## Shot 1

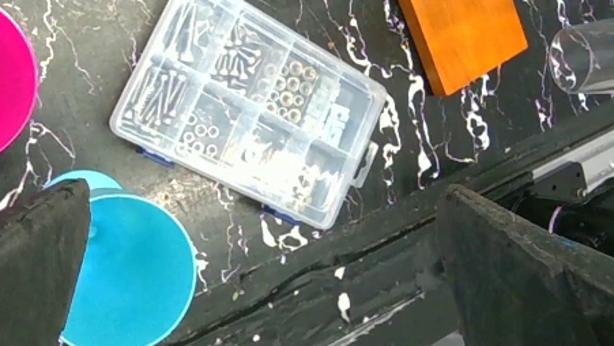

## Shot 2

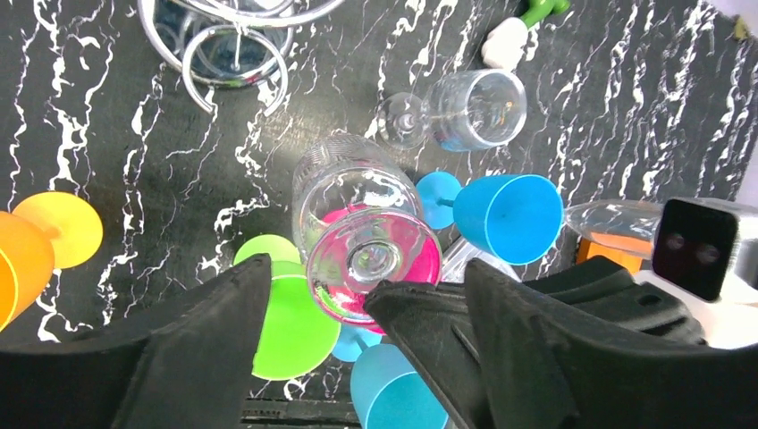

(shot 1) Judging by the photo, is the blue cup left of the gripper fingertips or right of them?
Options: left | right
left

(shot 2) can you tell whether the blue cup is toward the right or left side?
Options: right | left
right

